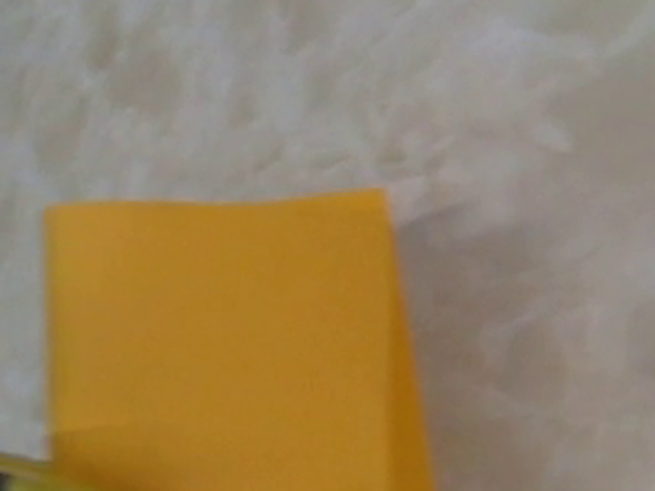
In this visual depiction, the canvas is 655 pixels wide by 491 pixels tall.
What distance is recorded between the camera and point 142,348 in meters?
0.224

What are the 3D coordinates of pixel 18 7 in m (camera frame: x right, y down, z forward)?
(-0.198, -0.153, 0.601)

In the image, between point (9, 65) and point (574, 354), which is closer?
point (574, 354)

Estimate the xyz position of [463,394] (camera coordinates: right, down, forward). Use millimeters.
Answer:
(43, 47, 268)

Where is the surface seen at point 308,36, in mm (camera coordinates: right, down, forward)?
(-7, -83, 358)

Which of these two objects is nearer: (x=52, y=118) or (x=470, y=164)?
(x=470, y=164)

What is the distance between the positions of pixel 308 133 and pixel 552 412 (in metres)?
0.157

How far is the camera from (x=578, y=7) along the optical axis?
25.8 cm

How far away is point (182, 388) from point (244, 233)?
0.139 ft

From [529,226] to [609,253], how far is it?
1.17 inches

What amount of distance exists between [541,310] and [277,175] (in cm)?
14.4

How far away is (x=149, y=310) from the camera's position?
0.226 meters

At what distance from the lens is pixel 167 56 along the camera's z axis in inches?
17.43

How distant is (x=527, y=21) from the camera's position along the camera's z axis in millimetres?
272

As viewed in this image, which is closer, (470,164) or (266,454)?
(266,454)

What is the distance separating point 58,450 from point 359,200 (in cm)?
9.9

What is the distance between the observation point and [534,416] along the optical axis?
24.7 cm

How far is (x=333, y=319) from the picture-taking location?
0.221 meters

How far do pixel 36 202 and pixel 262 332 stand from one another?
0.355m

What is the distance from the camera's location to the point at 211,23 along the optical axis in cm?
41.6

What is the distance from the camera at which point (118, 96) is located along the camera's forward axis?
1.560 ft

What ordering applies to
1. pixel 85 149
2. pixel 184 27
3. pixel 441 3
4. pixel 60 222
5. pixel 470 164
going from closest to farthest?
1. pixel 60 222
2. pixel 470 164
3. pixel 441 3
4. pixel 184 27
5. pixel 85 149

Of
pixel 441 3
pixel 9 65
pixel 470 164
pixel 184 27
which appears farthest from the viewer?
pixel 9 65
